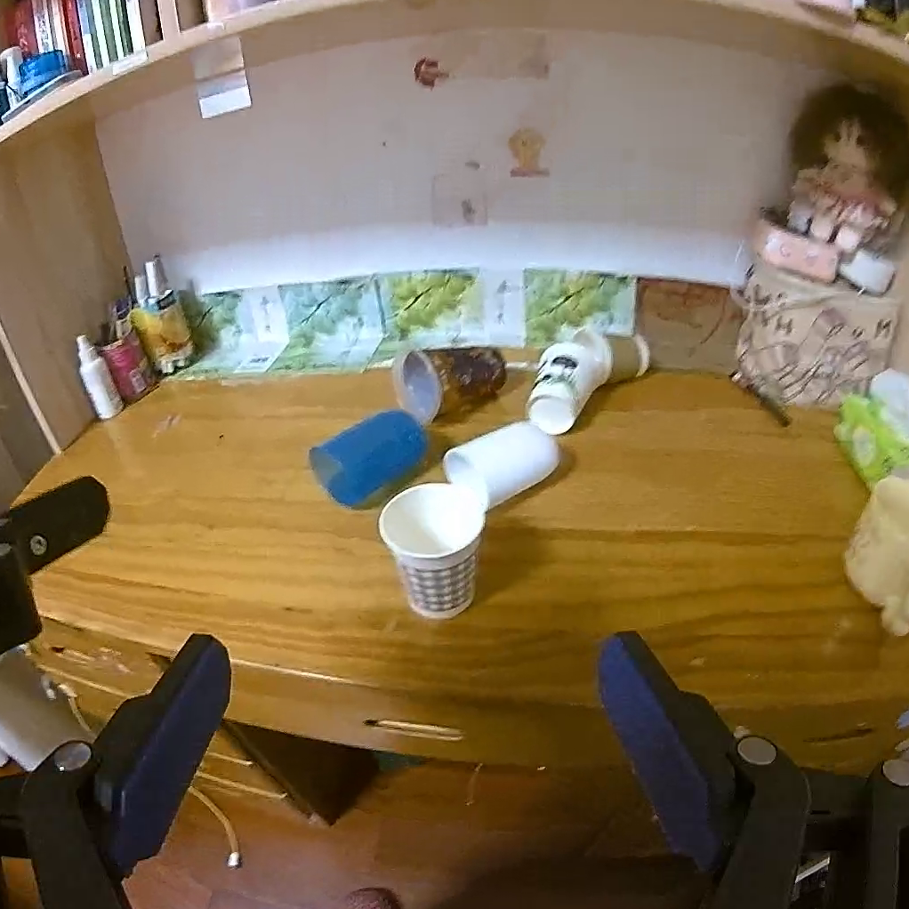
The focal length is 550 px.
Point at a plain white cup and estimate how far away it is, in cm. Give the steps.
Position in the image: (502, 463)
Edge pixels: (489, 432), (518, 495)
Span in pixels = √((518 - 489)² + (495 - 432)²) = 69 px
Actual span ≈ 6.2 cm
Depth = focal length × actual span / span in pixels = 550 × 6.2 / 69 = 49.4 cm
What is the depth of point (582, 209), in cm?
62.2
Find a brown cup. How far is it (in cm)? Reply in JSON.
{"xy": [451, 382], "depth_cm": 57.6}
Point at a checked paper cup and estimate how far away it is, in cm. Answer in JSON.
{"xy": [434, 548], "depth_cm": 39.9}
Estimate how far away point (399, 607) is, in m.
0.427
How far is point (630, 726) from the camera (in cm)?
9.2
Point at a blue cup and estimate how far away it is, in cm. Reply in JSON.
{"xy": [369, 456], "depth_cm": 50.4}
